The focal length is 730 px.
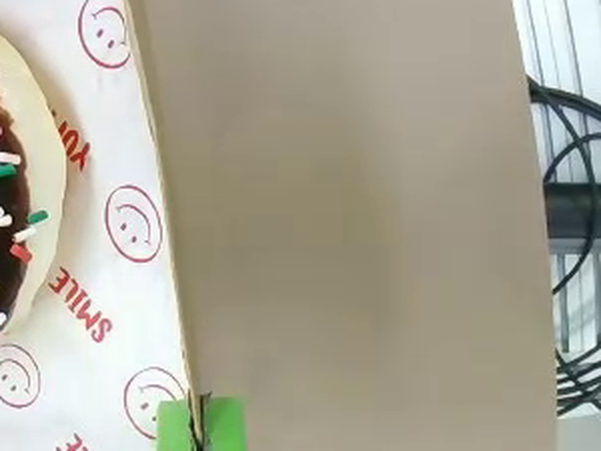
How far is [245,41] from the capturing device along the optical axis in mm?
410

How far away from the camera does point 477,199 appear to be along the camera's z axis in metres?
0.409

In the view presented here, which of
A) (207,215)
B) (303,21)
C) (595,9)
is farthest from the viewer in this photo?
(595,9)

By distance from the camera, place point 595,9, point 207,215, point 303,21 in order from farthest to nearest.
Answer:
1. point 595,9
2. point 207,215
3. point 303,21

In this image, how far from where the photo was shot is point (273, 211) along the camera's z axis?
42.7 cm

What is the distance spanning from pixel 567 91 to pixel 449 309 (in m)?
0.217

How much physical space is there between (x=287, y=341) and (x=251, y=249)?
2.41 inches

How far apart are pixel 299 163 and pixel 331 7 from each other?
0.092m

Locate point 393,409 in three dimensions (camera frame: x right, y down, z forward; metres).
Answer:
(0.060, 0.113, 0.440)

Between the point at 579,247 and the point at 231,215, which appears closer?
the point at 231,215

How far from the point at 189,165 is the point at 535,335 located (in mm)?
232

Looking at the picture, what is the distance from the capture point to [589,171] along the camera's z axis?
20.29 inches

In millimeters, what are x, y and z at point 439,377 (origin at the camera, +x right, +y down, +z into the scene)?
(86, 92, 432)

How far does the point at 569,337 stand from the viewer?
21.37 inches

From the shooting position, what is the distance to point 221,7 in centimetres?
40.7

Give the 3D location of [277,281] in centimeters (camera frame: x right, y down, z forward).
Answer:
(-1.3, 3.4, 43.5)

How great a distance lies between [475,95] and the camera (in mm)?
397

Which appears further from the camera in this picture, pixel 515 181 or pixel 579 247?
pixel 579 247

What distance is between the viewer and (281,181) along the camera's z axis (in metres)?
0.423

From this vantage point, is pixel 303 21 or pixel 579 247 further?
pixel 579 247

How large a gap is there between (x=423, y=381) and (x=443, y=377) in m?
0.013

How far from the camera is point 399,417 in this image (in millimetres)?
440

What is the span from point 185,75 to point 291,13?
0.239 feet
